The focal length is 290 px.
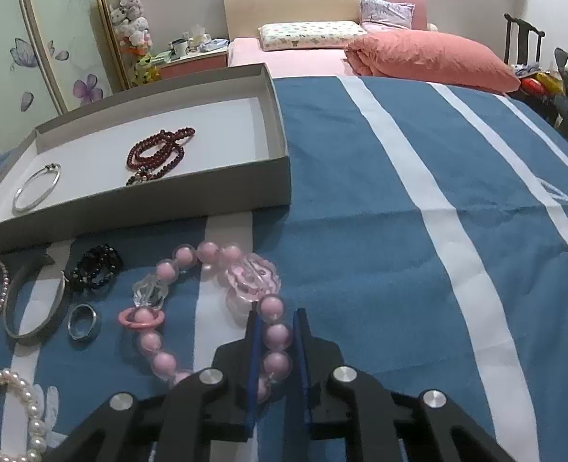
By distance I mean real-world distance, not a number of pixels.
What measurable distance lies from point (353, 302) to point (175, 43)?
6.885 feet

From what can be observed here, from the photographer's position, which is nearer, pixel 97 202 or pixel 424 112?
pixel 97 202

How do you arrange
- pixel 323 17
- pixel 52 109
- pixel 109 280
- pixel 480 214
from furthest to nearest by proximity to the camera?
pixel 323 17
pixel 52 109
pixel 480 214
pixel 109 280

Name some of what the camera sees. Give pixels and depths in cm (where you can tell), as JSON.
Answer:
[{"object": "box", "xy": [126, 209], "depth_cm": 15.7}, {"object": "pink bead bracelet", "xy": [220, 309]}]

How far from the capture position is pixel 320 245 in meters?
0.155

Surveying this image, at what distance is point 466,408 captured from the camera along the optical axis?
0.090 metres

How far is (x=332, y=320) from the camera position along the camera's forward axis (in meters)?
0.126

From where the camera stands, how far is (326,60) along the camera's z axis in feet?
4.198

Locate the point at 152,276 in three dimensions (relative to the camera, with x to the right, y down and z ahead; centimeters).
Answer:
(-6.8, 2.3, 14.0)

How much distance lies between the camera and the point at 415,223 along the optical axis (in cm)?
16.2

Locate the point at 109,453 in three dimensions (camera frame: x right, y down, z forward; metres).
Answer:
(-0.039, 0.049, 0.042)

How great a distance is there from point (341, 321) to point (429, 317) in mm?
43

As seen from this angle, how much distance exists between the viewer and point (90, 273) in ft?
0.460

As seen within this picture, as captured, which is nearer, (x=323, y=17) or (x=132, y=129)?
(x=132, y=129)

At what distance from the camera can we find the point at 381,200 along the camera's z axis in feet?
0.575

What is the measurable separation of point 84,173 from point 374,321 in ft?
0.876

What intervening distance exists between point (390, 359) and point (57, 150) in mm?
396

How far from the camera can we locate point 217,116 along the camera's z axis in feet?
0.876
